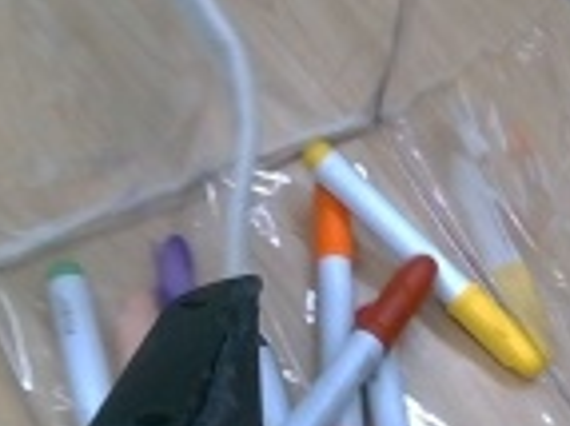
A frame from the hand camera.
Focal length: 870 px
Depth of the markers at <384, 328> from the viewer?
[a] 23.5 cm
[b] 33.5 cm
b
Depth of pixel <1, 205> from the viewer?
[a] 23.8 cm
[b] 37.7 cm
b
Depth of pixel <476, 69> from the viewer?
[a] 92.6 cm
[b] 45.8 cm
b
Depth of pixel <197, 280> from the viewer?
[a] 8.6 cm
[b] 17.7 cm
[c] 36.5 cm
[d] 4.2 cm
c
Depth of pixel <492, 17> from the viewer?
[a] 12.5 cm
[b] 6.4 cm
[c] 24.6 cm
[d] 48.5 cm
d
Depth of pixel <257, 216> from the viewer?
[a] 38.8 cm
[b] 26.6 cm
a
